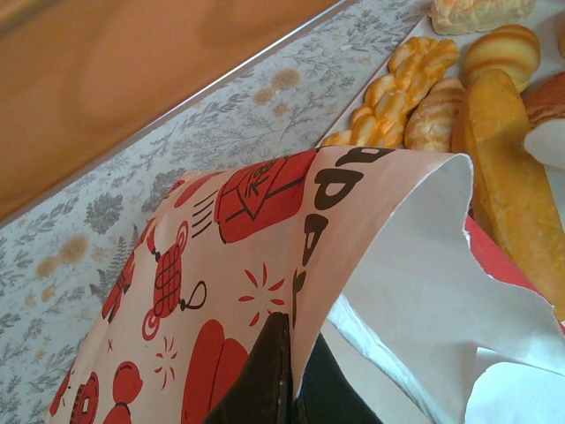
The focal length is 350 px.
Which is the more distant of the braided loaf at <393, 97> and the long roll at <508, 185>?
It would be the braided loaf.
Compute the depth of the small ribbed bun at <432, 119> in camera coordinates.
About 0.329 m from the camera.
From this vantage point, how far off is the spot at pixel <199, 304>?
Close to 0.151 m.
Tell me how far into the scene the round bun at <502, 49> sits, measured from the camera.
It's roughly 0.341 m from the lens.
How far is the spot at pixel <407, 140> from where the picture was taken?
Around 0.348 m.
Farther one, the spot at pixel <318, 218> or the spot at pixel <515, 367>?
My answer is the spot at pixel <515, 367>.
